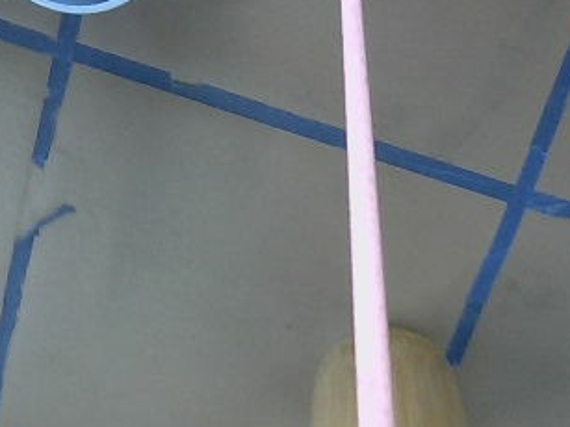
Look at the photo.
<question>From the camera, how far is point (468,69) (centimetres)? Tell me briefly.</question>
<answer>42.8 cm, roughly.</answer>
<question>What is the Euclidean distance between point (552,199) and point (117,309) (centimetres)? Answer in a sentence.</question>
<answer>That's roughly 24.3 cm.</answer>
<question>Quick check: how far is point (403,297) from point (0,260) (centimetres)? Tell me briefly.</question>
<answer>Best guess: 22.3 cm.</answer>
